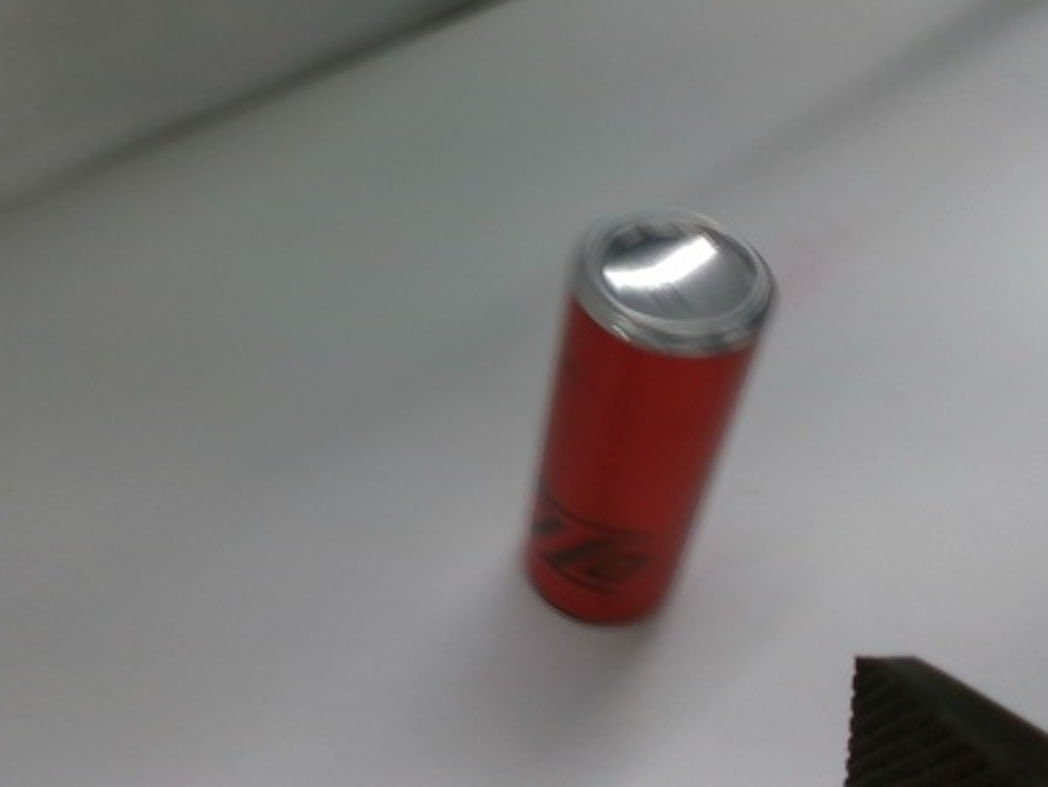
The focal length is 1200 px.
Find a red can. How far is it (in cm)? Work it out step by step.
Position in the image: (668, 308)
Opposite edges: (554, 389), (721, 445)
Apparent size = sqrt((721 - 554)^2 + (445 - 389)^2) = 176 px
True size ≈ 4.7 cm
Distance from the camera = focal length * true size / apparent size = 1200 * 4.7 / 176 = 32.0 cm
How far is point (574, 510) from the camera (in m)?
0.349
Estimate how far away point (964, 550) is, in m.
0.409
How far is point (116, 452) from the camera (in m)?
0.443
